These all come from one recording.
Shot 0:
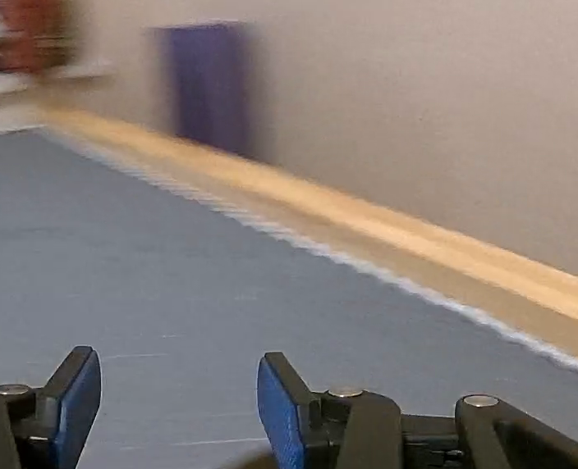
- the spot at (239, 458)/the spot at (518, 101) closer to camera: The spot at (239, 458)
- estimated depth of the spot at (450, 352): 52.1 centimeters
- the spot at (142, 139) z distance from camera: 108.0 centimeters
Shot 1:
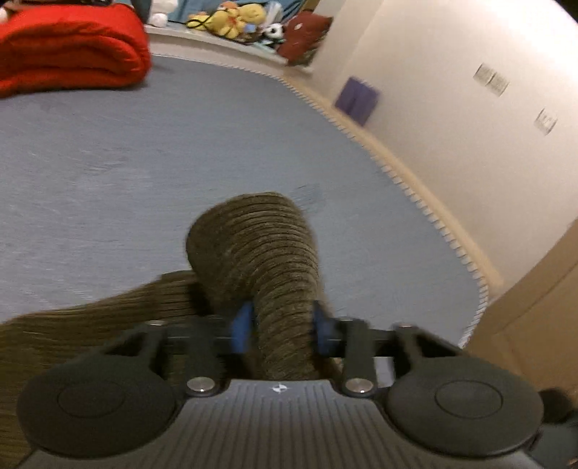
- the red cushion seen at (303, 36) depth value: 118.8 centimeters
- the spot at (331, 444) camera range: 4.2 centimeters
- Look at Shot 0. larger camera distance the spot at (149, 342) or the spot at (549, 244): The spot at (549, 244)
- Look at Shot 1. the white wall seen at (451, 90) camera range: 97.8 centimeters
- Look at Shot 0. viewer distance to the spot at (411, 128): 109.1 centimeters
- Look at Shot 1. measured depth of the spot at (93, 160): 37.5 centimeters
